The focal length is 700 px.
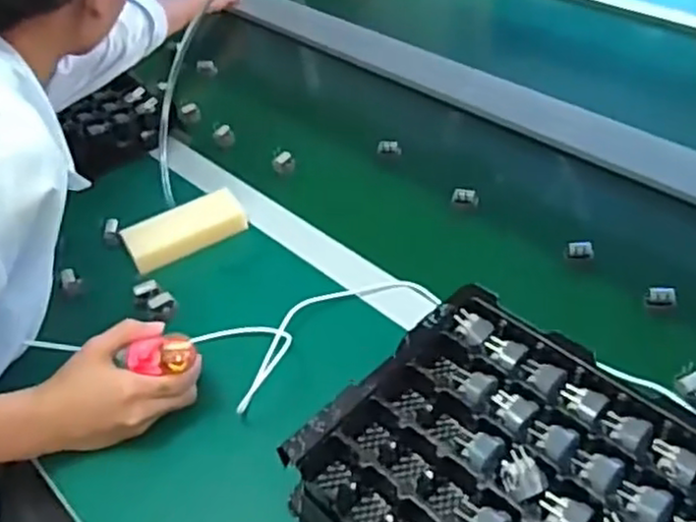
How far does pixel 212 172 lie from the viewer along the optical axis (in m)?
0.805

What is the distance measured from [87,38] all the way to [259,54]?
104.2 centimetres

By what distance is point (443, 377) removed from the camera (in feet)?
1.667

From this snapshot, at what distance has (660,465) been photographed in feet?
1.466

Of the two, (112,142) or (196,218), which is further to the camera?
(112,142)

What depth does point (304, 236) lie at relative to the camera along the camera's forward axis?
0.733 m

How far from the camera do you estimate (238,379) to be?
0.604 m

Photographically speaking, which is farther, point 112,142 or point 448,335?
point 112,142

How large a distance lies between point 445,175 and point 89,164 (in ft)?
3.073

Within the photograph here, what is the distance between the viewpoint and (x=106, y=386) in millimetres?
545

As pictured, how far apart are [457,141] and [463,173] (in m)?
0.078

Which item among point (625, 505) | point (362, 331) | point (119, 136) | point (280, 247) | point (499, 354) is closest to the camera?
point (625, 505)

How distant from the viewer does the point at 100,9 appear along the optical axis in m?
0.605

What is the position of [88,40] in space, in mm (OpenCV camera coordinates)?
(-238, -203, 636)

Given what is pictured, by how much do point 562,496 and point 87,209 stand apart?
561 millimetres

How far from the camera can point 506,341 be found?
1.705 ft

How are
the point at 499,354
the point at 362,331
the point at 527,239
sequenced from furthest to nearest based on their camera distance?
1. the point at 527,239
2. the point at 362,331
3. the point at 499,354

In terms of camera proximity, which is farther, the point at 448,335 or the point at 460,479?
the point at 448,335

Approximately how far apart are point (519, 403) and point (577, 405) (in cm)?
3.9

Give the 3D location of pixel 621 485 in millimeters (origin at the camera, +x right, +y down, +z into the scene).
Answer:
(172, 140, 445)

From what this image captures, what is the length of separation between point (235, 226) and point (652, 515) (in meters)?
0.475

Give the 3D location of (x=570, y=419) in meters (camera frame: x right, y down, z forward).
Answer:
(0.149, 0.105, 0.472)

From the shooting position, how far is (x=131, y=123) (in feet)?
2.696
